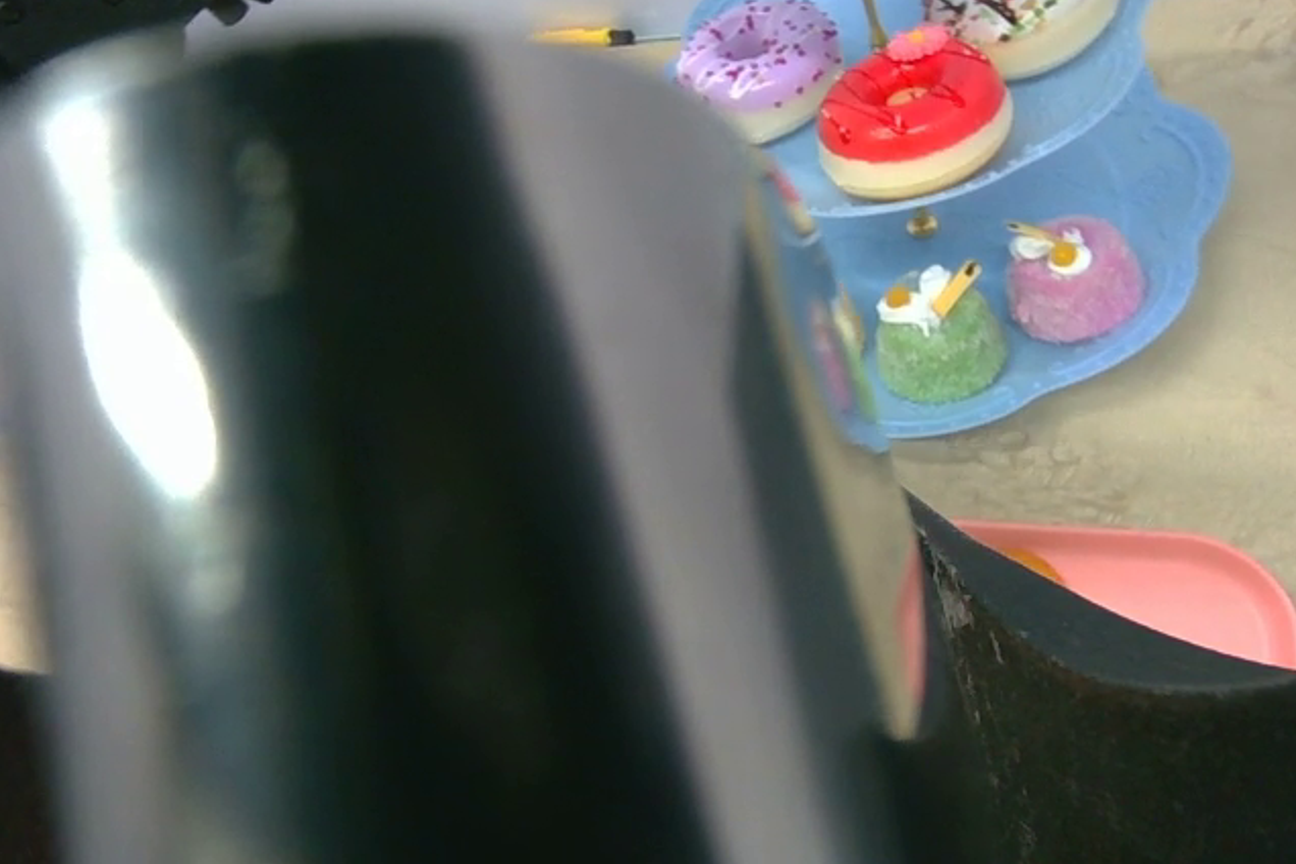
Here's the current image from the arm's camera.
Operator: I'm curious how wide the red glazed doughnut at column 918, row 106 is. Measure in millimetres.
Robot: 67
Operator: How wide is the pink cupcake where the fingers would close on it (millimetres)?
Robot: 52
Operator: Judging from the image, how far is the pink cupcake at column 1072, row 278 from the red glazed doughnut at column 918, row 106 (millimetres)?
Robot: 99
